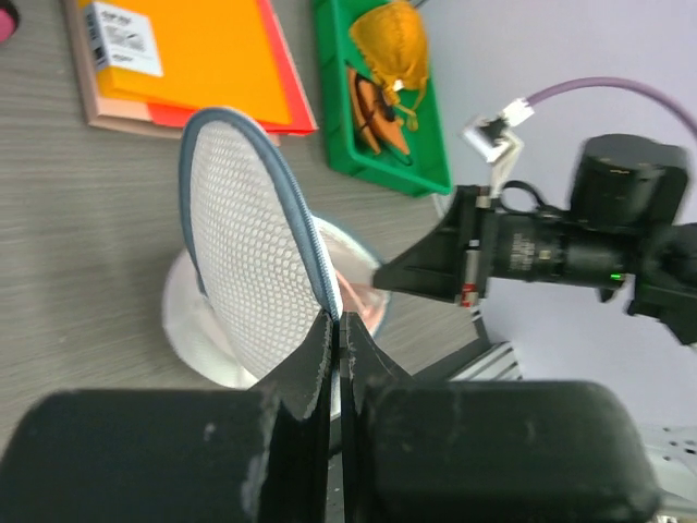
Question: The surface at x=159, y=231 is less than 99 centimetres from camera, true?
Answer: yep

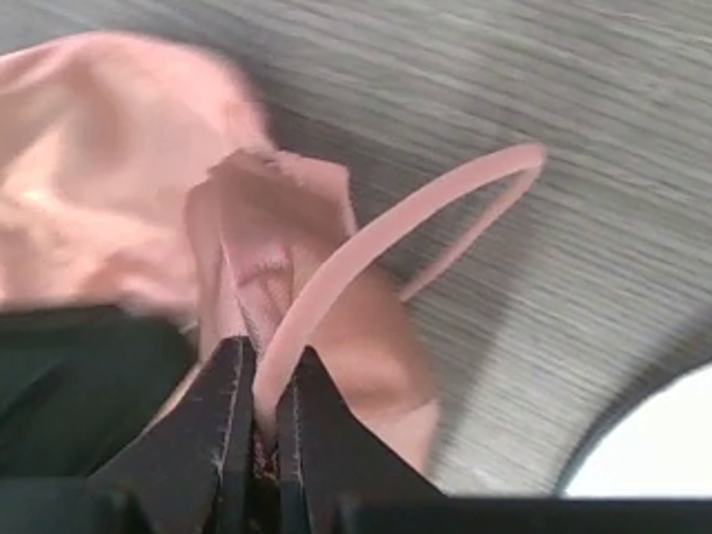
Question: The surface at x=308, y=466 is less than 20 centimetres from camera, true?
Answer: yep

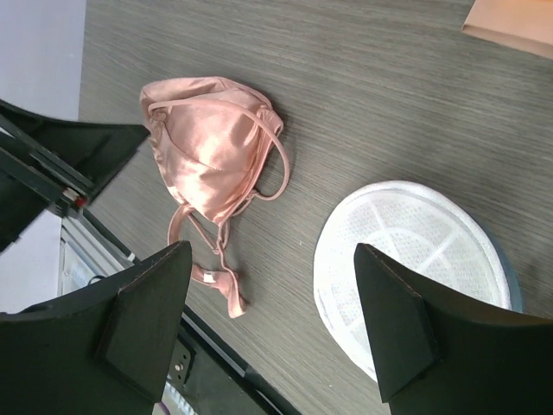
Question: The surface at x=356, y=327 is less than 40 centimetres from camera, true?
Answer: yep

